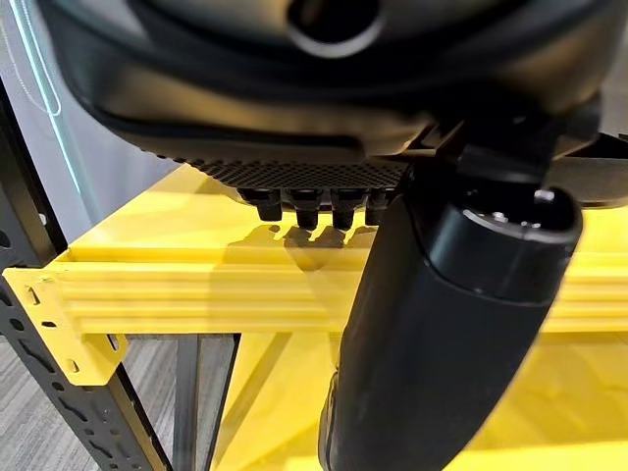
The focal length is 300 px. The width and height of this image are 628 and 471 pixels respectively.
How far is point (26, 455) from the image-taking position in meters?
0.593

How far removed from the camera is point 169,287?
0.595 ft

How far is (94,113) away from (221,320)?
160mm

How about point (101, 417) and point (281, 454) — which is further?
point (281, 454)

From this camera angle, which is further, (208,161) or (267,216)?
(267,216)

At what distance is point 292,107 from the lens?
0.161 feet

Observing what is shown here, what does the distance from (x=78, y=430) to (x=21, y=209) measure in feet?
0.735

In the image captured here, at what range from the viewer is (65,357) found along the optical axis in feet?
0.686

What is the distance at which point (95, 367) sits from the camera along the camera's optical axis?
216mm

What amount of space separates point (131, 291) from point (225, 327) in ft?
0.196

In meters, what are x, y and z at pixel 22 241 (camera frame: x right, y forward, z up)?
(-0.178, 0.171, 0.005)

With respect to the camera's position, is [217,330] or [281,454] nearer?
[217,330]

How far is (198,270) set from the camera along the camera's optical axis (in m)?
0.176

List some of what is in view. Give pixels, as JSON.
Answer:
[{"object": "yellow shelf", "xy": [195, 285]}]

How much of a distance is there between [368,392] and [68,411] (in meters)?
0.318

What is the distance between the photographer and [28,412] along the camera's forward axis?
67.5 cm

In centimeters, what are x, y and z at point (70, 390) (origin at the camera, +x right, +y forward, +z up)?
(-20.7, 23.7, -11.3)

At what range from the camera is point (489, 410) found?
61 mm
